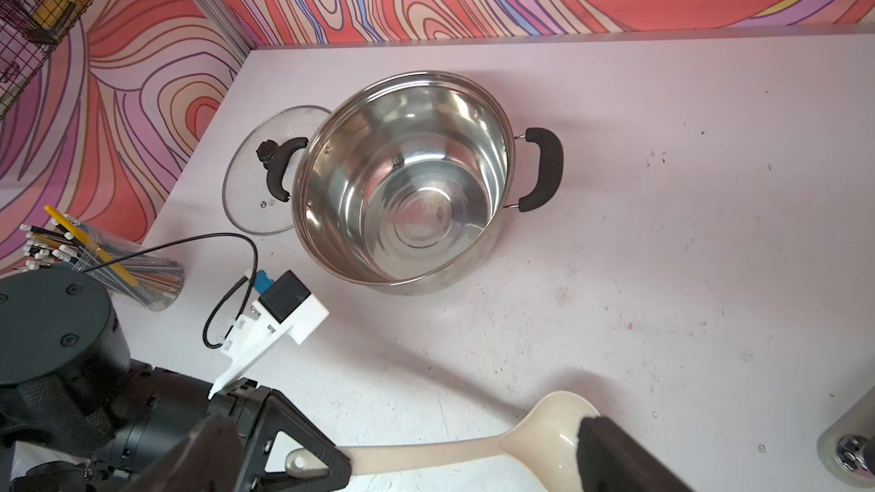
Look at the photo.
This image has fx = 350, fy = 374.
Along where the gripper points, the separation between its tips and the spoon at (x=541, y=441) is 15.9 cm.
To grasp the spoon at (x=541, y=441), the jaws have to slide right.
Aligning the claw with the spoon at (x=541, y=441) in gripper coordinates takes 12.1 cm right and 22.8 cm down.
